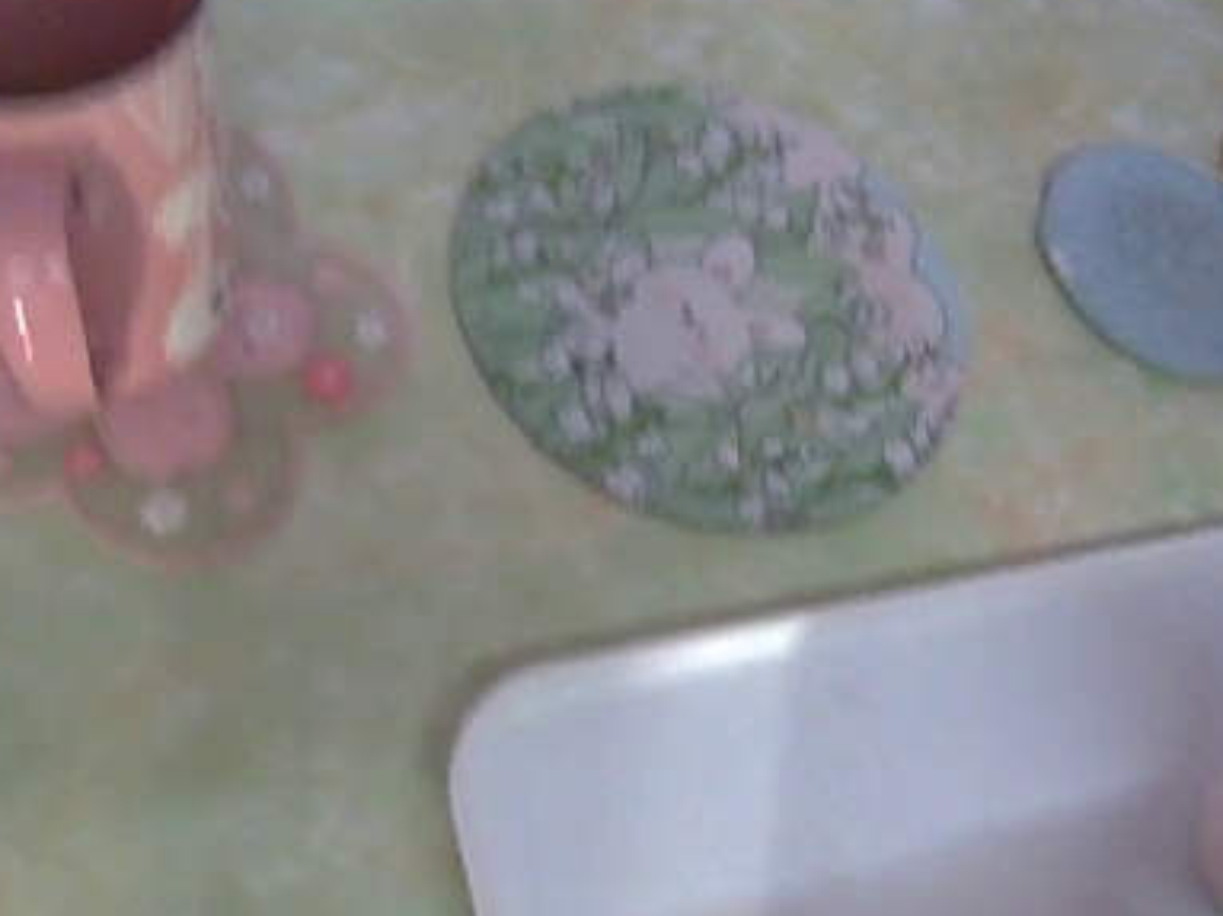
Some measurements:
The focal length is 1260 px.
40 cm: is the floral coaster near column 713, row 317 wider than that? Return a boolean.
False

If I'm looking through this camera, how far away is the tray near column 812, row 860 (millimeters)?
Its depth is about 357 mm.

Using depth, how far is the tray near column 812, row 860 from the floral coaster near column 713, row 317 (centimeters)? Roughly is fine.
18 cm

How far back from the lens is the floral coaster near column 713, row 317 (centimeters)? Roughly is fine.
Around 42 cm.

